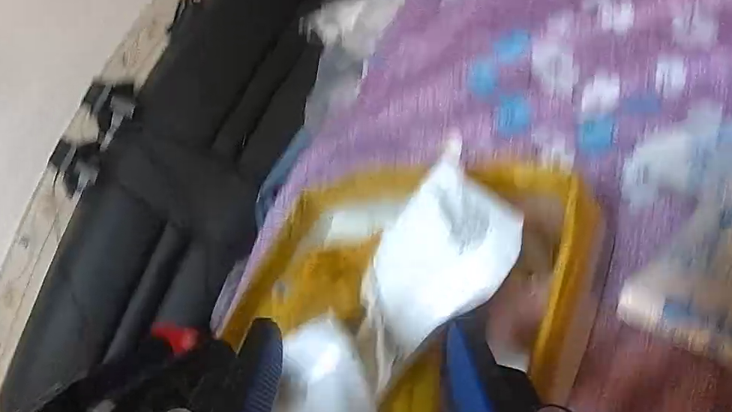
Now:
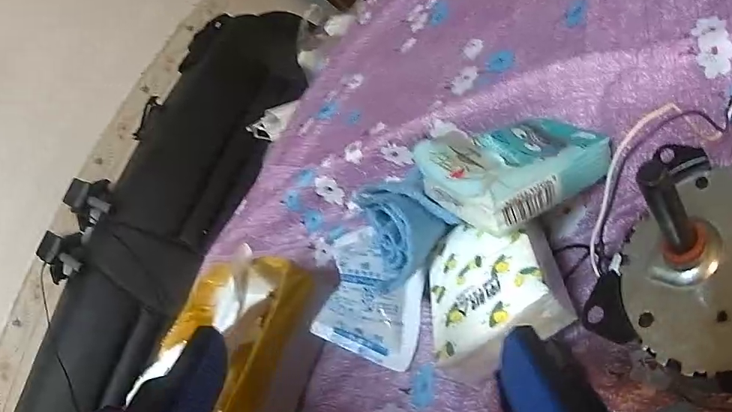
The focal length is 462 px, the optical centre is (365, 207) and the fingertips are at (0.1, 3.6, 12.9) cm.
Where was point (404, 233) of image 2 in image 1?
out of view
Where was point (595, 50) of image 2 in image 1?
out of view
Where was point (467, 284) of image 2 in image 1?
out of view
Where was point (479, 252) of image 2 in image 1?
out of view
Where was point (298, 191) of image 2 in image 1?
[493, 69]
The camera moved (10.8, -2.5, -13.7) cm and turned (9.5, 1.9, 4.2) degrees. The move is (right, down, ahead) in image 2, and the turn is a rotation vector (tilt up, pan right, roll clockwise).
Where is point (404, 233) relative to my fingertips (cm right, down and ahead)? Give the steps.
Same point in image 1: out of view, so can't triangulate
Depth by eye ≈ 20.0 cm
Right of the camera = (x - centre x) * depth / focal length = (404 - 365) * 20.0 / 462 = 1.7 cm
Down from the camera = (y - centre y) * depth / focal length = (233 - 207) * 20.0 / 462 = 1.1 cm
Offset = (right, down, depth) - fingertips = (1.7, 1.1, 20.0) - (0.1, 3.6, 12.9) = (1.6, -2.5, 7.1) cm
Would the fingertips close on that exact spot? no
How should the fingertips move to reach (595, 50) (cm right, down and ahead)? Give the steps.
Same point in image 1: out of view, so can't triangulate
Depth by eye ≈ 22.6 cm
Right of the camera ≈ 12.9 cm
Down from the camera ≈ -8.9 cm
Offset = (right, down, depth) - fingertips = (12.9, -8.9, 22.6) - (0.1, 3.6, 12.9) = (12.8, -12.5, 9.7) cm
Would the fingertips close on that exact spot? no
